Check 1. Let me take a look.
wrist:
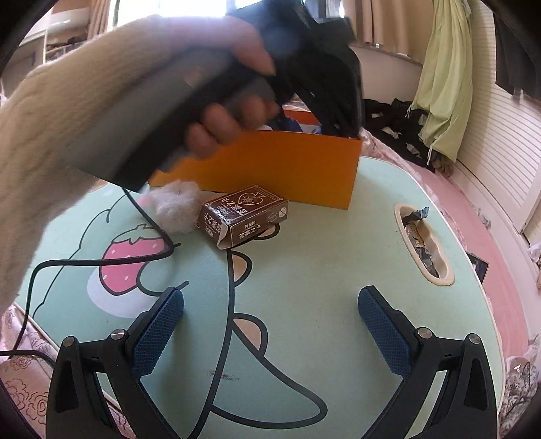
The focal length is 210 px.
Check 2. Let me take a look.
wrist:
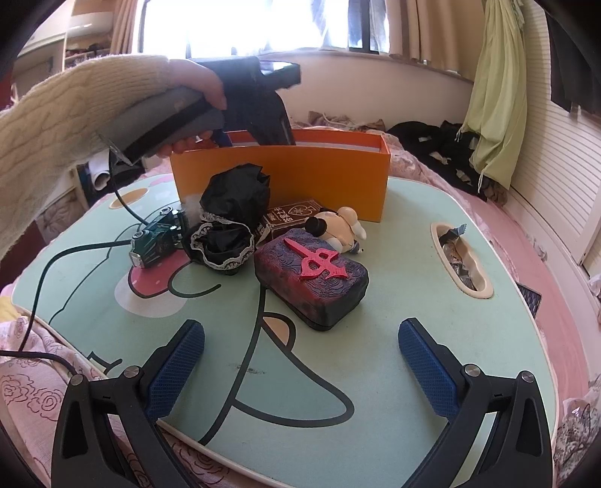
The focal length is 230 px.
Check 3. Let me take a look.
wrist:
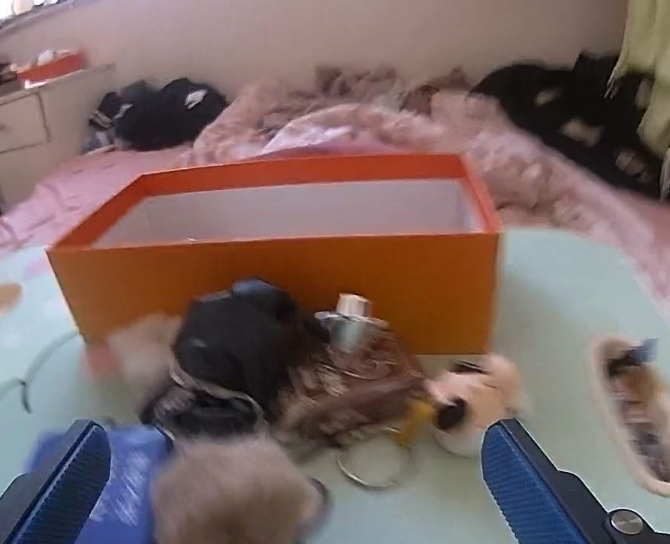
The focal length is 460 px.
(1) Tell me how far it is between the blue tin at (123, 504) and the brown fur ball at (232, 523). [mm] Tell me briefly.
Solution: About 53mm.
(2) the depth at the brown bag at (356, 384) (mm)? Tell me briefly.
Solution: 187mm.
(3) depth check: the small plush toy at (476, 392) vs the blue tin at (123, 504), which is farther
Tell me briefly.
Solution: The small plush toy, by depth.
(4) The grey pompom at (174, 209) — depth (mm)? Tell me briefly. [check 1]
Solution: Approximately 157mm.
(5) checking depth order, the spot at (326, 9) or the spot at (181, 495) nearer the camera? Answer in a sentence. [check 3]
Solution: It looks like the spot at (181, 495) is nearer.
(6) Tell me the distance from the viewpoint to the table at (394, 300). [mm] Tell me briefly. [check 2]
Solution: 135mm or so.
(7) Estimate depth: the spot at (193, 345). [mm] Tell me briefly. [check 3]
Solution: Estimated at 180mm.
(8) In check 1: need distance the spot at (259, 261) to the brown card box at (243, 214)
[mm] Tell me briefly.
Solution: Best guess: 35mm.
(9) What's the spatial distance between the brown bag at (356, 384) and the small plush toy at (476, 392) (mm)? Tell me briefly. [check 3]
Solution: Straight line: 51mm.
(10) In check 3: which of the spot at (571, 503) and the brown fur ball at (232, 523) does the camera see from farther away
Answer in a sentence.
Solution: The farther one is the brown fur ball at (232, 523).
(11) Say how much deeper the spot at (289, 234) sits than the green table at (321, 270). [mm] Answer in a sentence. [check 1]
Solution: It's 28mm deeper.
